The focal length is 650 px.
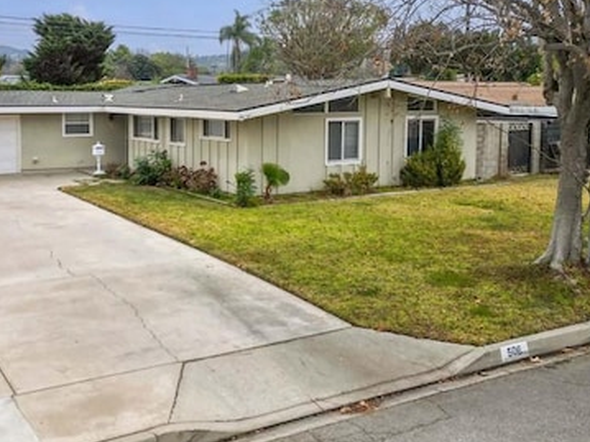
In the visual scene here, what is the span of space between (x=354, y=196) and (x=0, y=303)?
34.7ft

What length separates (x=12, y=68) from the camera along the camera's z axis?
69986mm

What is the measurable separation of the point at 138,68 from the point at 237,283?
7005 centimetres

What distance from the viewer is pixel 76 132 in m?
21.4

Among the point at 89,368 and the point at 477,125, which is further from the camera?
the point at 477,125

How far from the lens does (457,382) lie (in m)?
6.07

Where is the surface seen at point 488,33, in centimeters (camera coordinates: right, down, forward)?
(246, -241, 848)

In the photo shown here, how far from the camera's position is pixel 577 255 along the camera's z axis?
29.8ft

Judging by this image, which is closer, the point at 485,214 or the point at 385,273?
the point at 385,273

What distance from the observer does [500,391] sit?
5881mm

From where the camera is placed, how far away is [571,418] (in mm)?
5376

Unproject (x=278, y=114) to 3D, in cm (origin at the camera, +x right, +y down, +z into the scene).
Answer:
(-41, -261, 1576)

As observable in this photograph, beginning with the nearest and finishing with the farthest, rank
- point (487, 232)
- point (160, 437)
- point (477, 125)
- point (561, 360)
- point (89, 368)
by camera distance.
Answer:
point (160, 437) → point (89, 368) → point (561, 360) → point (487, 232) → point (477, 125)

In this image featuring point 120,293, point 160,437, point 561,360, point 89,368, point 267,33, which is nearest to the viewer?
point 160,437

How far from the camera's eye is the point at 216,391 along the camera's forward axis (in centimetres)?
549

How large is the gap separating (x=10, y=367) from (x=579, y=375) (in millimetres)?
5064

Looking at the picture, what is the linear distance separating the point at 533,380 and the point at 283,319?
2.49 m

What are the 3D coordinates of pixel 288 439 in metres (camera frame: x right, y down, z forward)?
(-0.06, 1.57, 4.91)

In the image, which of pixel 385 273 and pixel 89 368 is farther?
pixel 385 273

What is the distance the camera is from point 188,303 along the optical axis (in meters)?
7.68

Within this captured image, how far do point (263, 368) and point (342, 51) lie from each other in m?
5.21

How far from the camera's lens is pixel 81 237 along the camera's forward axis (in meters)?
10.9

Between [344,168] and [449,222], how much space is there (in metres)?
4.87
